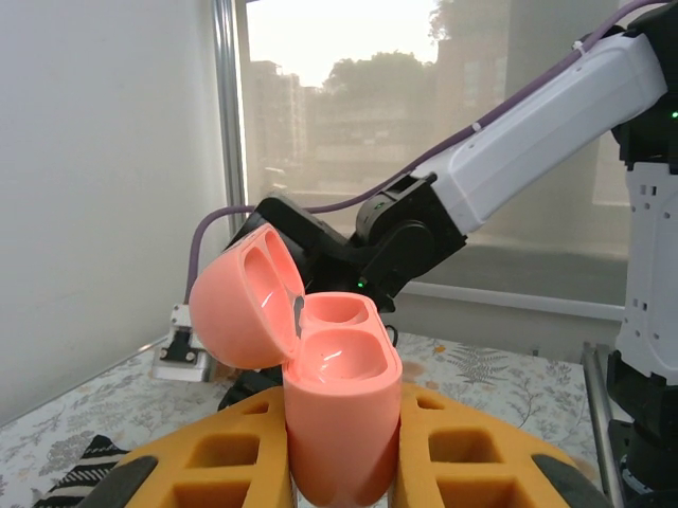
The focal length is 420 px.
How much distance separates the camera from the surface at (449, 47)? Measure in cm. 75.6 centimetres
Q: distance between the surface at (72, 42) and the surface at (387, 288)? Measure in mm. 663 millimetres
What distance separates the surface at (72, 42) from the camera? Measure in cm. 64.0 centimetres
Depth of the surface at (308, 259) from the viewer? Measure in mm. 311 millimetres
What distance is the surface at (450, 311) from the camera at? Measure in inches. 34.4 inches
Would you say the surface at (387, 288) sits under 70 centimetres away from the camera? yes
